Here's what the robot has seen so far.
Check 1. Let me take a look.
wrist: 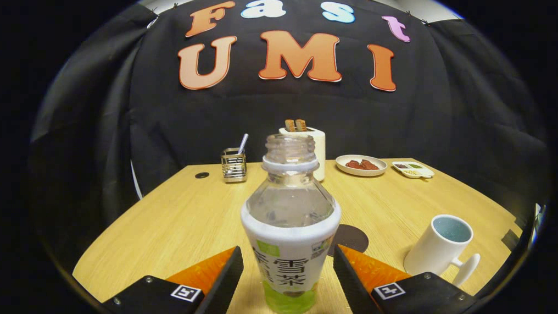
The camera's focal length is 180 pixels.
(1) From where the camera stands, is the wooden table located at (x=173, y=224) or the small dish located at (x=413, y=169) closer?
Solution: wooden table
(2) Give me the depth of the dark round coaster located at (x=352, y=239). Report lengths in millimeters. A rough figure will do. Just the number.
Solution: 289
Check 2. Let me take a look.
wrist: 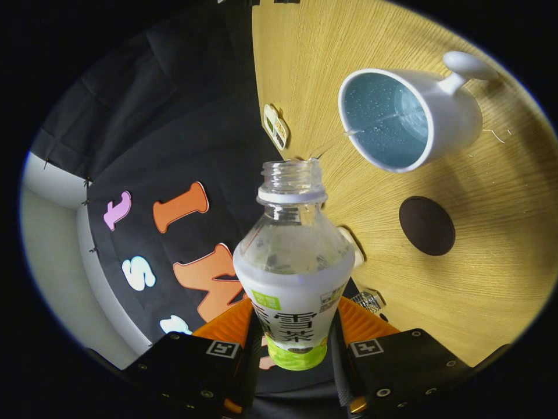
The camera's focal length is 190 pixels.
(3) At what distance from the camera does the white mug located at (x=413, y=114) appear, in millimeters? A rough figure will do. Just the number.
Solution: 150
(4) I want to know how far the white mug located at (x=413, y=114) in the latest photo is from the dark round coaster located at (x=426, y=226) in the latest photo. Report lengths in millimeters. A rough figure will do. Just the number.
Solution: 195
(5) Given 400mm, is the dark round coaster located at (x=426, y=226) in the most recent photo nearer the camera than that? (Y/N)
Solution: Y
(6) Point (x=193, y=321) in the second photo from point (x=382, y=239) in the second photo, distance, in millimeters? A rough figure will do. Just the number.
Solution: 876
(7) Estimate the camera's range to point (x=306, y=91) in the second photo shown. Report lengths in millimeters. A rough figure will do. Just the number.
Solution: 339
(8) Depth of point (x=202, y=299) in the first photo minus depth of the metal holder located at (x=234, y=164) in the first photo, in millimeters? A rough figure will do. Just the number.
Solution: -481
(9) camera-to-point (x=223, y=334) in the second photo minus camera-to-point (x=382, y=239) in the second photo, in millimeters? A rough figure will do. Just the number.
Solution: -277
